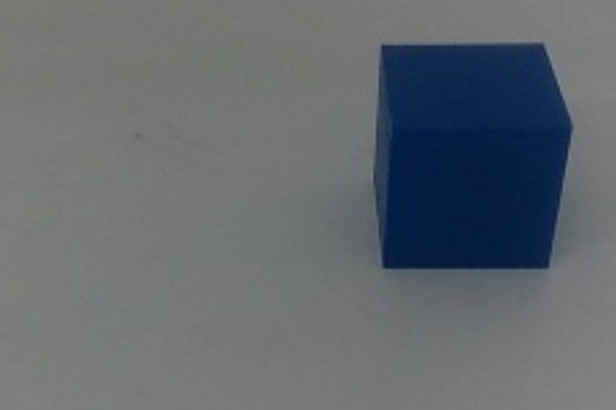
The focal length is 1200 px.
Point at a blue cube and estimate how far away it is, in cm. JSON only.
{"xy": [473, 126], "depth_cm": 34.1}
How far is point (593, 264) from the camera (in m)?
0.372
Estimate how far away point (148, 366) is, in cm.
33.8
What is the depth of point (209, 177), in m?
0.414
